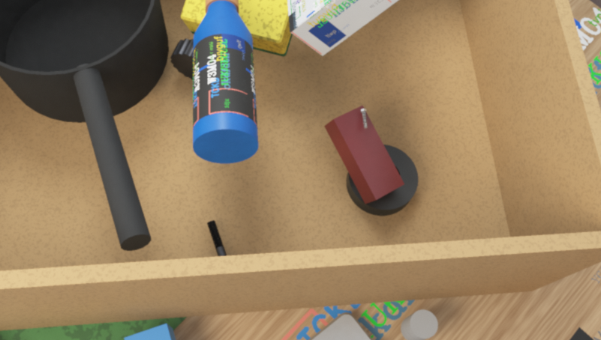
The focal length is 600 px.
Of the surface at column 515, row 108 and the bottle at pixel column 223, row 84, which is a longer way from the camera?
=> The farther one is the surface at column 515, row 108.
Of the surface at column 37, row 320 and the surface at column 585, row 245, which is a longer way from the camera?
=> The farther one is the surface at column 37, row 320.
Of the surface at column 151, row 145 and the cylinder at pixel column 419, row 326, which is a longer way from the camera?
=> The farther one is the surface at column 151, row 145.
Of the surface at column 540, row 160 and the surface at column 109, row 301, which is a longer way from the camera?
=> The farther one is the surface at column 540, row 160.
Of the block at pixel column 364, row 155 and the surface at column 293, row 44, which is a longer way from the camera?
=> The farther one is the surface at column 293, row 44.
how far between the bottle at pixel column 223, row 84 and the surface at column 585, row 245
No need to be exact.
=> Somewhere around 28 centimeters.
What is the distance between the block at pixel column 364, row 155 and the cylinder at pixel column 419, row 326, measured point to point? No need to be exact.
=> Around 15 centimeters.
